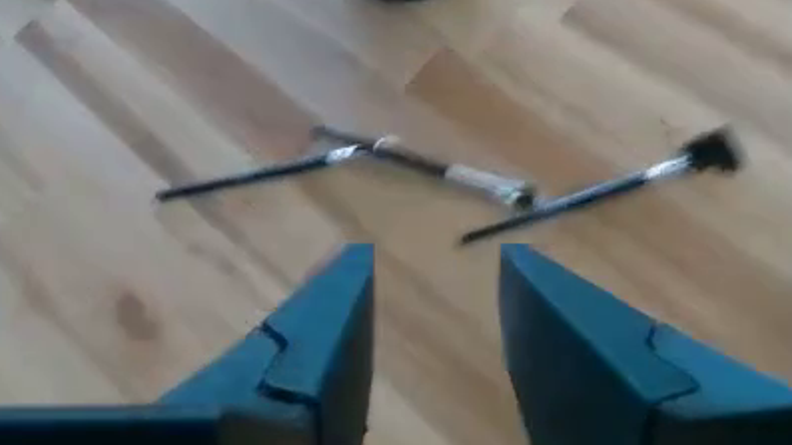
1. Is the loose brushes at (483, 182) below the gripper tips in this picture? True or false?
False
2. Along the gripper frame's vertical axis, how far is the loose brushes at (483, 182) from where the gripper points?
Down 81 millimetres
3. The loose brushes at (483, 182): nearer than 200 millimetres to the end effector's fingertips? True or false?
False
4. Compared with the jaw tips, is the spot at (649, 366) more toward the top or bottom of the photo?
Bottom
